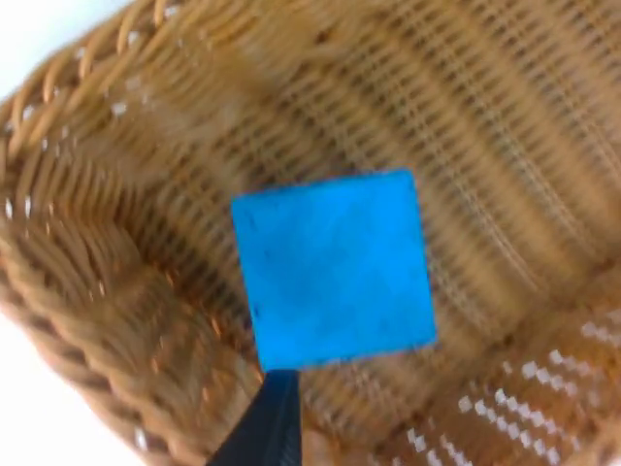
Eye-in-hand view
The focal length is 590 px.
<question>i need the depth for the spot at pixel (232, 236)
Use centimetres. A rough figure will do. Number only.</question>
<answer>21</answer>
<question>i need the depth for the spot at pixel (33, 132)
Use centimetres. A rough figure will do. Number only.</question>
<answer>16</answer>
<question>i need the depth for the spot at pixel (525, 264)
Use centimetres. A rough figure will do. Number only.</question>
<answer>22</answer>
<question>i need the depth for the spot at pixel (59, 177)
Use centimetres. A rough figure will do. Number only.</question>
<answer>17</answer>
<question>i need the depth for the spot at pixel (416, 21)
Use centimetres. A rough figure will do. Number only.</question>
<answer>22</answer>
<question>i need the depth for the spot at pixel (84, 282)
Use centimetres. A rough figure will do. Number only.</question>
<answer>17</answer>
